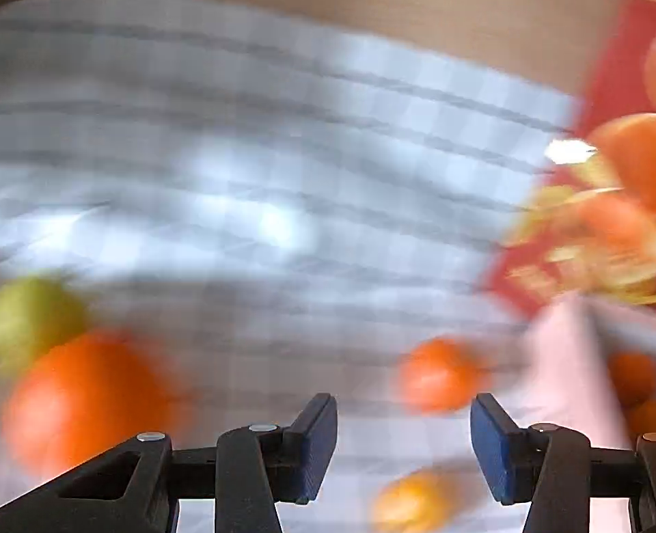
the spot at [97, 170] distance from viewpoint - 12.2 inches
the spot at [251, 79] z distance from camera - 13.4 inches
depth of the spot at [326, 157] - 13.3 inches
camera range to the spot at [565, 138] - 14.5 inches
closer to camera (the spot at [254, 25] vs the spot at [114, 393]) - the spot at [114, 393]
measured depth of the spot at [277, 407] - 11.0 inches
